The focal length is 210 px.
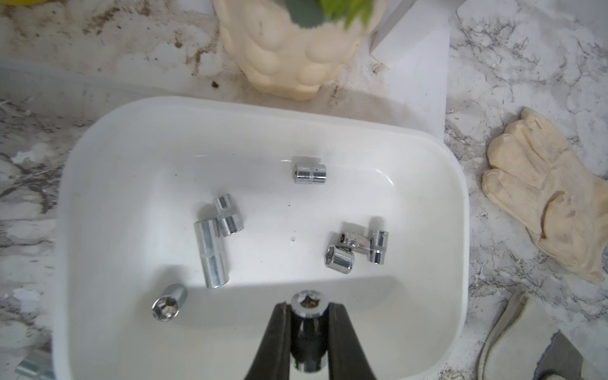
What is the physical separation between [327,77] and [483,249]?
26.3cm

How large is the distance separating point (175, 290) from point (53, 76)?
0.164 m

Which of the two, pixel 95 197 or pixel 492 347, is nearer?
pixel 95 197

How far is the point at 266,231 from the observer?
0.183m

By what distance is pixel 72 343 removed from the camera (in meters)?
0.098

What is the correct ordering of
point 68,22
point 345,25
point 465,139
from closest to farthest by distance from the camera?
1. point 345,25
2. point 68,22
3. point 465,139

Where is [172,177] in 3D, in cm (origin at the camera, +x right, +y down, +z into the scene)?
(-10.4, -1.2, 16.5)

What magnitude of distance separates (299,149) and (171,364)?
0.167 m

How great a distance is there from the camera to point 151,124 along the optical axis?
116 millimetres

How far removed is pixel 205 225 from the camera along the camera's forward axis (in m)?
0.161

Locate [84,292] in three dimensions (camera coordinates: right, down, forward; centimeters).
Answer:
(-10.9, 4.5, 10.4)

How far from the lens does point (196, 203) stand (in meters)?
0.169

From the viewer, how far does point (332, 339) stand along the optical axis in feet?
0.228

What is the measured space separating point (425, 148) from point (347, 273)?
11.5 cm

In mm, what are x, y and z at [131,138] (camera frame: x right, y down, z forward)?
(-93, -27, 113)

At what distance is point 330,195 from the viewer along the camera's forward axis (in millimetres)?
197

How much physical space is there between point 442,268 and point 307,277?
4.45 inches

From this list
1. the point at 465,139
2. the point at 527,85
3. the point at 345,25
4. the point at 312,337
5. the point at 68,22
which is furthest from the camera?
the point at 527,85

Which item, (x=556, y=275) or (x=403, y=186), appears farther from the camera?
(x=556, y=275)

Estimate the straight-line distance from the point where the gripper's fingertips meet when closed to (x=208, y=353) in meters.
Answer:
0.109

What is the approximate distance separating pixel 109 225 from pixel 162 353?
0.091 m

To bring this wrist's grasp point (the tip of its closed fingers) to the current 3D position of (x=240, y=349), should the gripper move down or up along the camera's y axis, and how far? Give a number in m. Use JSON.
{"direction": "down", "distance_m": 0.059}

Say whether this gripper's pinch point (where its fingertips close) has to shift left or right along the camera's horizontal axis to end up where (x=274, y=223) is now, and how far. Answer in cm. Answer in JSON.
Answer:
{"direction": "left", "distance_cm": 2.8}

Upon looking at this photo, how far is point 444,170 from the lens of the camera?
0.529 ft

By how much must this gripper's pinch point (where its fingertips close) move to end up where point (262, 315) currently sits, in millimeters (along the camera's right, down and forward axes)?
(-37, 47, 87)

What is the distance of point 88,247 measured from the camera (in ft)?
0.346

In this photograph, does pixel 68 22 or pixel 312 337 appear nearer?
pixel 312 337
